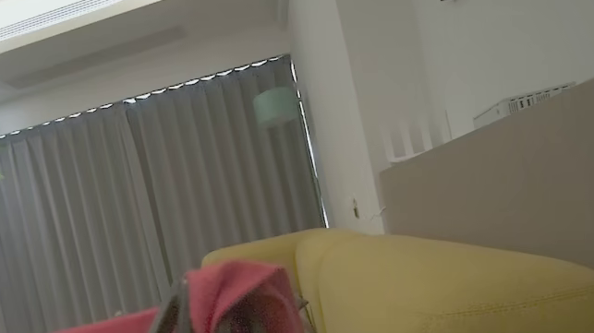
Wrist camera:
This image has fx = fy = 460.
Q1. Range to point (x=351, y=3)?
A) 11.8 ft
B) 6.6 ft
A1. B) 6.6 ft

Q2. How far away from the viewer does point (x=170, y=197) sit?
A) 12.6 ft
B) 6.0 ft
A2. A) 12.6 ft

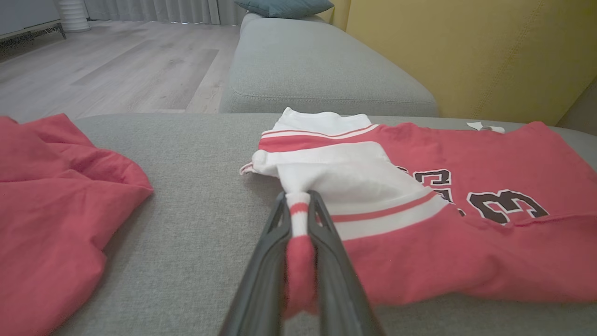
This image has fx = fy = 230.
Q3. Range to point (x=228, y=55)?
A) 20.8 ft
B) 3.4 ft
C) 11.4 ft
D) 6.2 ft
A3. D) 6.2 ft

Q4. How far away from the viewer does point (x=173, y=107) sit?
A) 1.9 ft
B) 3.7 ft
C) 2.6 ft
A4. B) 3.7 ft

